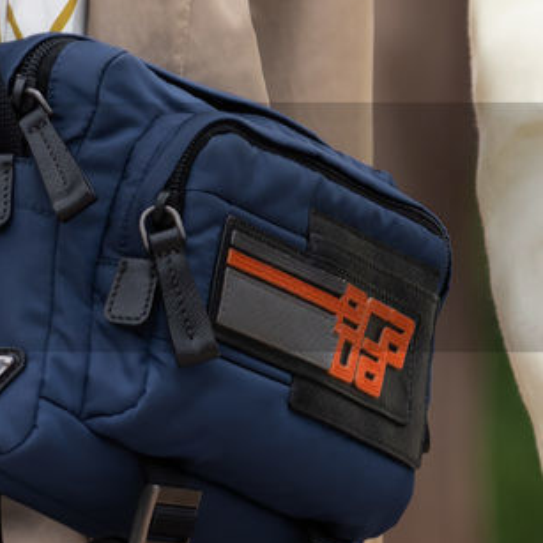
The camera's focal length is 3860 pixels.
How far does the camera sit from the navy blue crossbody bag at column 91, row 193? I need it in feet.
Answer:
The camera is 4.1 feet from the navy blue crossbody bag at column 91, row 193.
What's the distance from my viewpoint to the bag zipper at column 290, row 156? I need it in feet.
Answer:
Depth: 4.2 feet.
